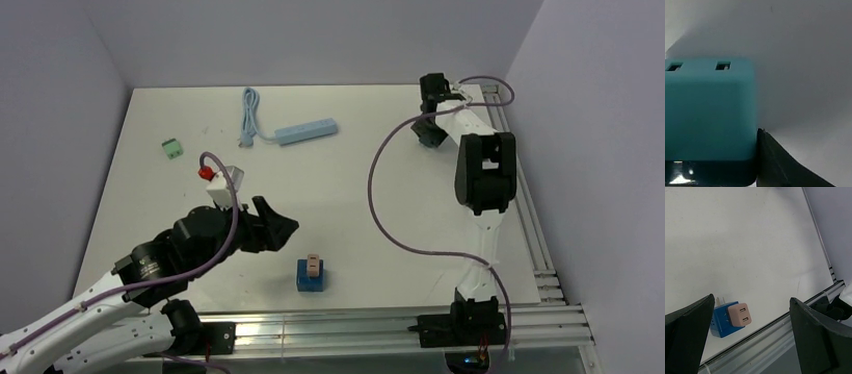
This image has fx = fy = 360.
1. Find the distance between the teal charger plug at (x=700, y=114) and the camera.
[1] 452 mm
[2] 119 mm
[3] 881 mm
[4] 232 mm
2
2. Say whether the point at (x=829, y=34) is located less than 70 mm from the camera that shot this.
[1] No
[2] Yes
1
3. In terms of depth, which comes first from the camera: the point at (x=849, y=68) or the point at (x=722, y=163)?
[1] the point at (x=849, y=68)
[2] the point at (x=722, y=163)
2
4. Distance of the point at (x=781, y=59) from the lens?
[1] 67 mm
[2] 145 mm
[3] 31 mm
2
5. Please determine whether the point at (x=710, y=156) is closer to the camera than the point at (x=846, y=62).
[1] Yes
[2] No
1
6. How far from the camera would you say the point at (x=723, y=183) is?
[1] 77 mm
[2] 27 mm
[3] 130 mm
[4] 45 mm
3
